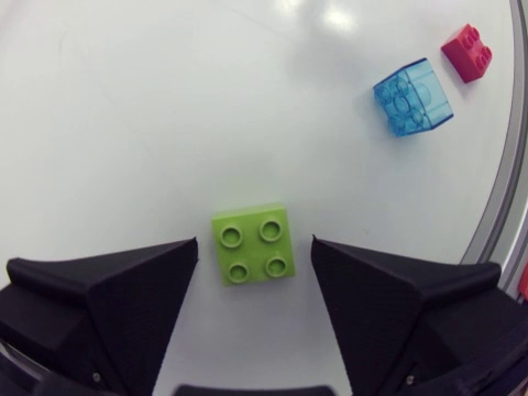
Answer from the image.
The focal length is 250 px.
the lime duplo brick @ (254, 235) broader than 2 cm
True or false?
True
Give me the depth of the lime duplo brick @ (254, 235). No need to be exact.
10 cm
